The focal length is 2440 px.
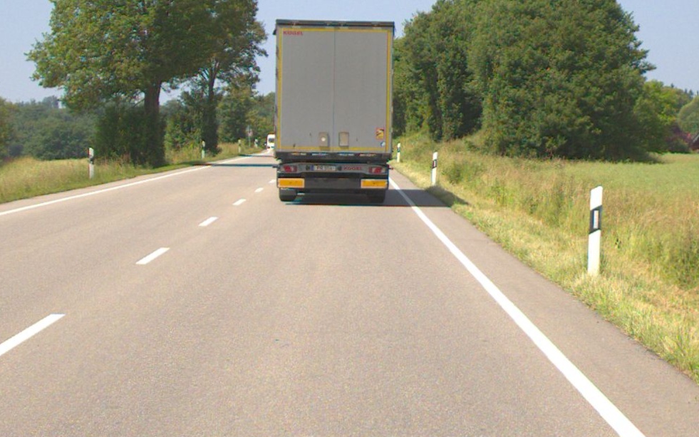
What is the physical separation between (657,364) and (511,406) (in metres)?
2.71

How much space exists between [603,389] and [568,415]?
58.1 inches

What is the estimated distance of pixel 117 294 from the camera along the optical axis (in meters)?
22.9

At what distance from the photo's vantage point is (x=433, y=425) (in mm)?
12922

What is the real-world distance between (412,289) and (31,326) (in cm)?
597

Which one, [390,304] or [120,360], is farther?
[390,304]

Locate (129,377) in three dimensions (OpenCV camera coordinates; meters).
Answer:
(-1.37, 0.98, 15.27)

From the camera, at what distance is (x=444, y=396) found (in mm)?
14396

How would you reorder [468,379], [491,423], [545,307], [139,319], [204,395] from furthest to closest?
[545,307]
[139,319]
[468,379]
[204,395]
[491,423]

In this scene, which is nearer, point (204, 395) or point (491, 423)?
point (491, 423)

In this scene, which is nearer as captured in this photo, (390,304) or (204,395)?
(204,395)

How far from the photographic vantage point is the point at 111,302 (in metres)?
21.7

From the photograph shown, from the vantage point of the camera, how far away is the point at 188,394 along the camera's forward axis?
14.4 m

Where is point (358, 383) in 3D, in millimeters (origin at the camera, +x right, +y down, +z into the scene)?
(55, 1008, 15120)

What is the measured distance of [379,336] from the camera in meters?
18.5

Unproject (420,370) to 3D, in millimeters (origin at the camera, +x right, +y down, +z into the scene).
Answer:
(460, 986, 16009)

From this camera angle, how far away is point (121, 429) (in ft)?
41.4

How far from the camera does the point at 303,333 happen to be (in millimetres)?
18784

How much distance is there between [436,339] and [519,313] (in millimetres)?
2984

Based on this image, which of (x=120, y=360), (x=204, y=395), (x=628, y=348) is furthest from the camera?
(x=628, y=348)

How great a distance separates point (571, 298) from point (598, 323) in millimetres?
3259

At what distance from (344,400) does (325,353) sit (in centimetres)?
314

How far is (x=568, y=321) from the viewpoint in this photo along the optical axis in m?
20.1
